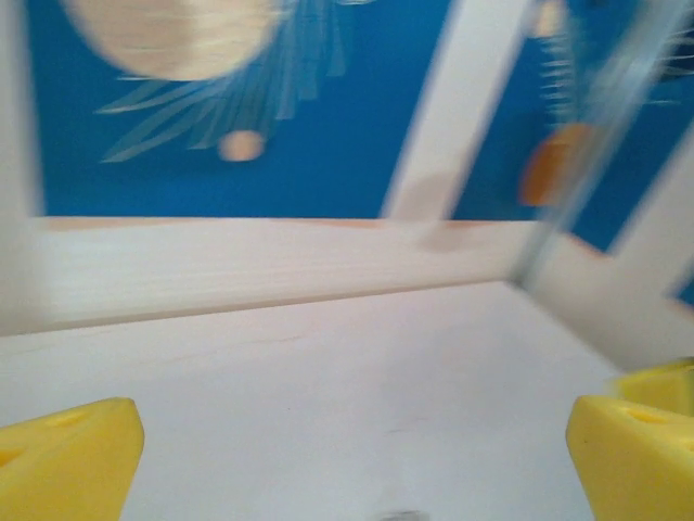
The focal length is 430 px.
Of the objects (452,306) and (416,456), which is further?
(452,306)

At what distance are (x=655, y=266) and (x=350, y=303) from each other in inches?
19.95

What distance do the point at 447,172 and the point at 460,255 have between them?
0.617 ft

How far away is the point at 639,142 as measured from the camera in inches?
27.84

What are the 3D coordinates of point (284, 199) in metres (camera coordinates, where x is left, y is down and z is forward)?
(0.078, -0.075, 0.529)

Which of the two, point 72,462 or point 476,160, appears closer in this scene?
point 72,462

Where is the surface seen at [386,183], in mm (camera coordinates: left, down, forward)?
(-54, -106, 595)

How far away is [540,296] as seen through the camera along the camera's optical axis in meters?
0.871

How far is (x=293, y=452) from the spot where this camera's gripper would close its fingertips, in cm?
35.3

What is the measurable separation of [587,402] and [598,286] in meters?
0.798

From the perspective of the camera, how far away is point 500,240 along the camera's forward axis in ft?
2.667

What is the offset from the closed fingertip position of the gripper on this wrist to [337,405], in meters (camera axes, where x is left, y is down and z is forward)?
(0.013, 0.126, 0.379)

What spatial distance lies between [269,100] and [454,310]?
44.8cm

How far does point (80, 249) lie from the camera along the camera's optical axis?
17.36 inches

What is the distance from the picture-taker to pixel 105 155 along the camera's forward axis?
40.6 cm

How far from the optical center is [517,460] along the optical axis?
1.548ft

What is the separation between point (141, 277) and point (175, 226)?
7.4 centimetres

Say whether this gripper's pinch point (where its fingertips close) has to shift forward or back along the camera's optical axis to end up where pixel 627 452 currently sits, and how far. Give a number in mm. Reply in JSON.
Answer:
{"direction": "back", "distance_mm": 18}

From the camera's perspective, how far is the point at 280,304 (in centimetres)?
61.9

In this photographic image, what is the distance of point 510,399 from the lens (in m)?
0.557

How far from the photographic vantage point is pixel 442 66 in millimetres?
537

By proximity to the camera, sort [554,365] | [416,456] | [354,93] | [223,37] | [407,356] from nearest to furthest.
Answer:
[223,37] < [416,456] < [354,93] < [407,356] < [554,365]

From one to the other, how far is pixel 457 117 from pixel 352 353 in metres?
0.353

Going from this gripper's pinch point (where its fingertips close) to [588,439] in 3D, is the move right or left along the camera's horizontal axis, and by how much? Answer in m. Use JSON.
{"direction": "right", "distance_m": 0.048}

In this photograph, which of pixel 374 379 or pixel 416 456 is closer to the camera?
pixel 416 456

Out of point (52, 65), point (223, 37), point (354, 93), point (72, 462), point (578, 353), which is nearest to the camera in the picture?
point (72, 462)

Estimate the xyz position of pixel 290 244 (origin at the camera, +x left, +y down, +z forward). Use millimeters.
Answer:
(77, -20, 572)
